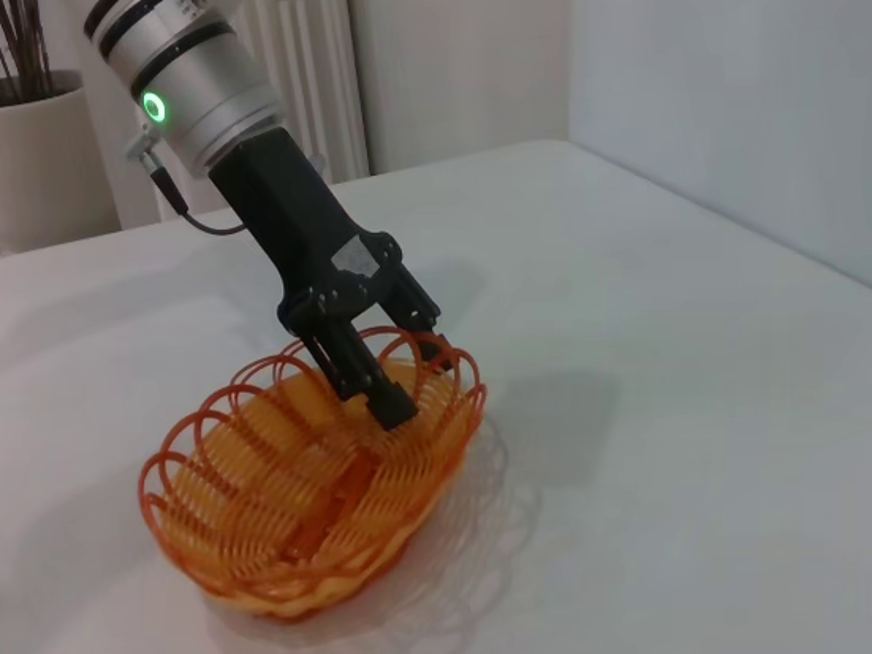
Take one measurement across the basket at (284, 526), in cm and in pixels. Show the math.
Actual span ≈ 15.1 cm
Edges: (188, 577), (454, 350)
Span in the image = √((454 − 188)² + (577 − 350)²) = 350 px
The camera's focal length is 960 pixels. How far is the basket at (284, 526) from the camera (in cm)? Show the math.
Depth = focal length × actual span ÷ span in the image = 960 × 15.1 ÷ 350 = 41.4 cm
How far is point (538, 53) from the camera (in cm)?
85.9
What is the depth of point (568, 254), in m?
0.641
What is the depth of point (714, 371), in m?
0.496
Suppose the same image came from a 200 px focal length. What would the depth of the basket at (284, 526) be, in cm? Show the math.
Depth = focal length × actual span ÷ span in the image = 200 × 15.1 ÷ 350 = 8.6 cm
